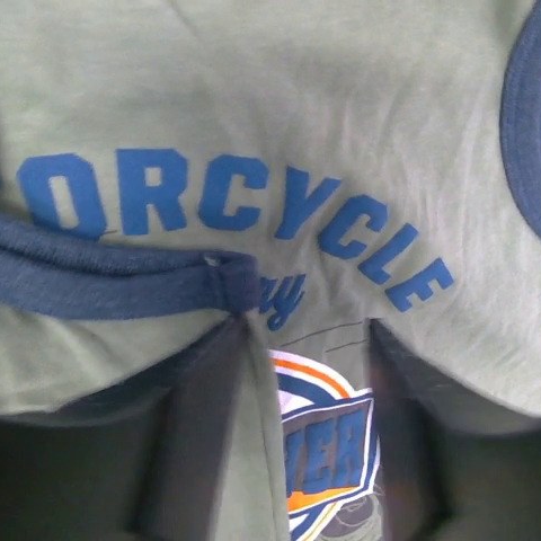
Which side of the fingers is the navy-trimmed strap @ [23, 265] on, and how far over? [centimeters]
8.3 centimeters to the left to line up with the navy-trimmed strap @ [23, 265].
